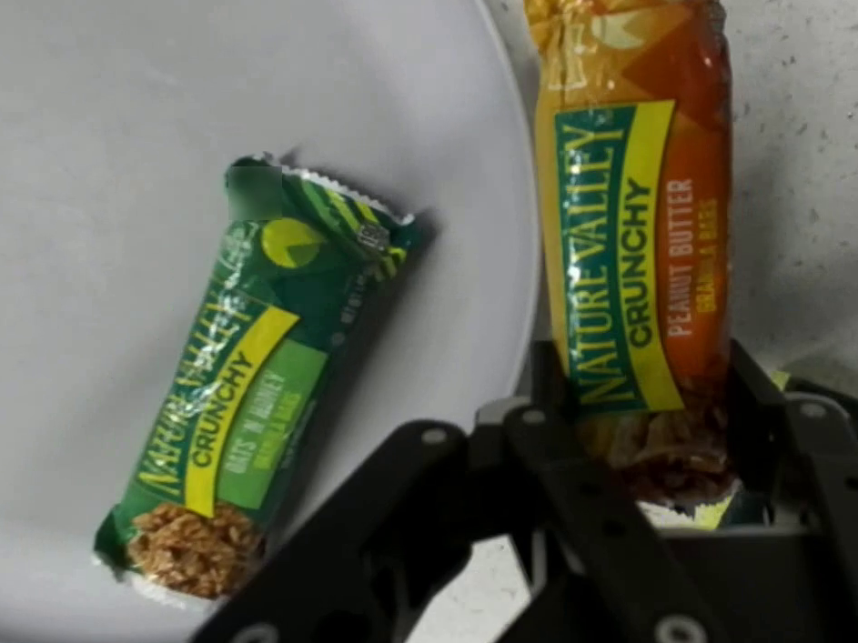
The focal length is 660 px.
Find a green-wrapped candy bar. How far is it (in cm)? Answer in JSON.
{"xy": [316, 244], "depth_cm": 17.4}
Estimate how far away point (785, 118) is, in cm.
19.5
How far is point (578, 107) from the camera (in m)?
0.131
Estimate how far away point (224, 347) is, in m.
0.174
